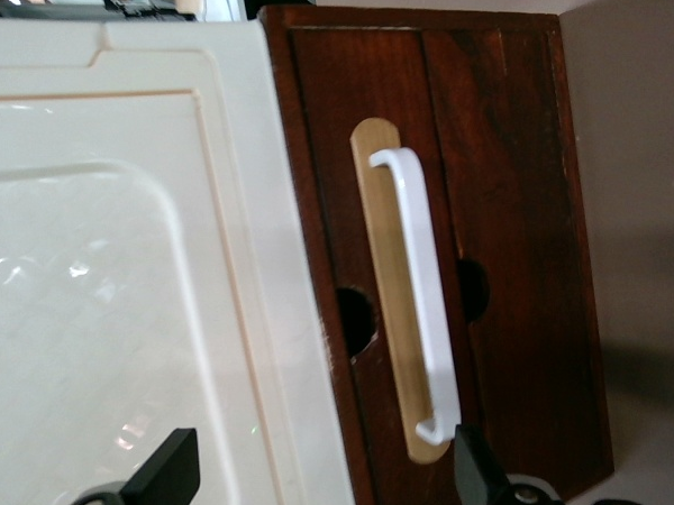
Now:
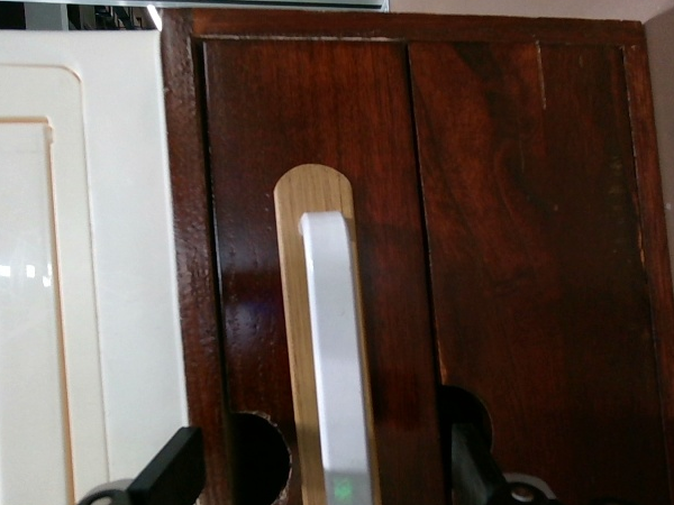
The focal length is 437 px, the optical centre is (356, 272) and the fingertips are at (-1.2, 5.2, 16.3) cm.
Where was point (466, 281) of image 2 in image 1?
[469, 192]
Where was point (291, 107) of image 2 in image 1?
[354, 78]
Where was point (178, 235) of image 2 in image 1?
[293, 170]
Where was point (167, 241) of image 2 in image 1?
[287, 175]
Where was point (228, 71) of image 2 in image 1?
[311, 52]
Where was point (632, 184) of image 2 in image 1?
[557, 125]
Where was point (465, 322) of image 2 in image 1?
[470, 219]
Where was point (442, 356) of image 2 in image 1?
[459, 241]
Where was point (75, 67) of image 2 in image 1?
[210, 52]
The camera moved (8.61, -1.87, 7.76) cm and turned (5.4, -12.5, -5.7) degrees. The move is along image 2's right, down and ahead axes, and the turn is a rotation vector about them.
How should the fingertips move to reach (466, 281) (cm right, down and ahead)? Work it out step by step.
In image 1: (469, 192)
Lens distortion: small
With the camera's turn undone = (469, 192) rotated by (-5.4, 12.5, 5.7) degrees = (583, 246)
Parallax in x = 583 - 466 = 117 px
Pixels from centre = 583 - 356 = 227 px
Depth = (focal length * move right - pixels from centre * move ahead) / parallax = (437 * 8.61 - 227 * 7.76) / 117 = (3762.57 - 1761.52) / 117 = 2001.05 / 117 = 17.1 cm
Right of the camera = (x - centre x) * depth / focal length = (466 - 356) * 17.1 / 437 = 4.3 cm
Down from the camera = (y - centre y) * depth / focal length = (281 - 272) * 17.1 / 437 = 0.4 cm
Offset = (right, down, depth) - fingertips = (4.3, 0.4, 17.1) - (-1.2, 5.2, 16.3) = (5.5, -4.8, 0.8) cm
Would closing now pinch that exact spot? no
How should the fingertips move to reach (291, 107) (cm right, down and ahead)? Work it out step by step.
In image 1: (354, 78)
Lens distortion: small
With the camera's turn undone = (354, 78) rotated by (-5.4, 12.5, 5.7) degrees = (466, 126)
Parallax in x = 466 - 291 = 175 px
Pixels from centre = 466 - 356 = 110 px
Depth = (focal length * move right - pixels from centre * move ahead) / parallax = (437 * 8.61 - 110 * 7.76) / 175 = (3762.57 - 853.6) / 175 = 2908.97 / 175 = 16.6 cm
Right of the camera = (x - centre x) * depth / focal length = (291 - 356) * 16.6 / 437 = -2.5 cm
Down from the camera = (y - centre y) * depth / focal length = (107 - 272) * 16.6 / 437 = -6.3 cm
Offset = (right, down, depth) - fingertips = (-2.5, -6.3, 16.6) - (-1.2, 5.2, 16.3) = (-1.3, -11.5, 0.3) cm
Would closing now pinch that exact spot? no
